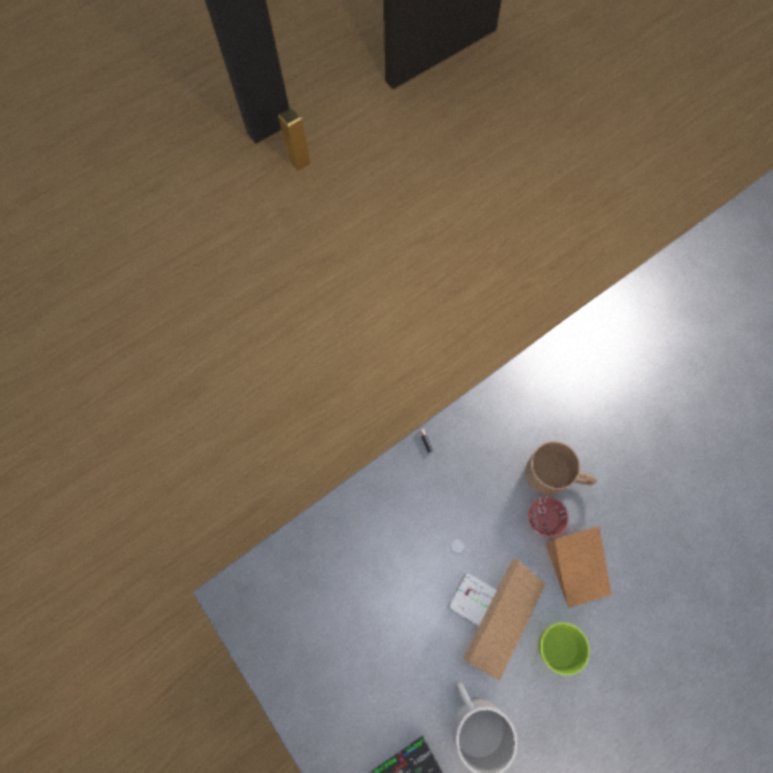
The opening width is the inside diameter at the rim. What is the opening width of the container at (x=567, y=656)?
6.9 cm.
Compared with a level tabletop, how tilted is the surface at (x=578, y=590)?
32°.
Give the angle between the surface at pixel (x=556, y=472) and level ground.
0°.
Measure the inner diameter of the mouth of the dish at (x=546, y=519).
6.3 cm.
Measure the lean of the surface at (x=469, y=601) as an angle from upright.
90°.
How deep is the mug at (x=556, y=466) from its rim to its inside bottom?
5.7 cm.
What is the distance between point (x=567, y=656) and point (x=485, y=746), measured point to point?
18.5 cm.
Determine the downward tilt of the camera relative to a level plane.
70°.
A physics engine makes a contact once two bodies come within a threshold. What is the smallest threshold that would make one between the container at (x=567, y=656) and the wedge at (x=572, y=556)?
2.9 cm.
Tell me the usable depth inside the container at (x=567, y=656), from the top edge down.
4.2 cm.
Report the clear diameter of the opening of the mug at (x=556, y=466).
7.7 cm.
